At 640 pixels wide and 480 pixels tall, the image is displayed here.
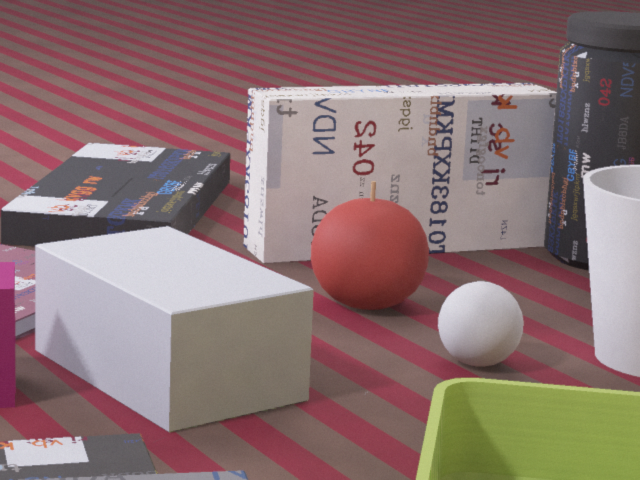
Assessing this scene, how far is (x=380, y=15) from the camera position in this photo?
2045mm

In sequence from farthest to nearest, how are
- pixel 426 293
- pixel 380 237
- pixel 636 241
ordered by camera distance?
pixel 426 293, pixel 380 237, pixel 636 241

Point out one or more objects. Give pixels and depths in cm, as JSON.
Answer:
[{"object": "box", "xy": [413, 156], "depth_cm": 92.1}]

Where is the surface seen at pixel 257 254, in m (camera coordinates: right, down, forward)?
(-0.036, 0.008, 0.914)

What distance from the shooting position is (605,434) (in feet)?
2.007

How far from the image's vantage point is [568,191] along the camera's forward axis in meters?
0.915

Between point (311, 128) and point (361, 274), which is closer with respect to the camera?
point (361, 274)

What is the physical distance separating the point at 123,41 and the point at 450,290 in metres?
0.931

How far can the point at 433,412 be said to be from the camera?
1.902 feet

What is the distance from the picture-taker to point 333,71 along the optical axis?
5.210 ft

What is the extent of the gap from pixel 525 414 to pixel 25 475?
0.193m

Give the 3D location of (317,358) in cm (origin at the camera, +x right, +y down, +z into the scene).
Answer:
(-0.1, 5.6, 75.4)

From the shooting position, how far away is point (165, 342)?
649 mm

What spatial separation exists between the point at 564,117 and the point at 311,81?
2.082 feet

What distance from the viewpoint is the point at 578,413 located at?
2.004ft

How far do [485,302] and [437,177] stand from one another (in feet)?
0.679

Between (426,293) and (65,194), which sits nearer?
(426,293)

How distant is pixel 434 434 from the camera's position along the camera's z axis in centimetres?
55.9
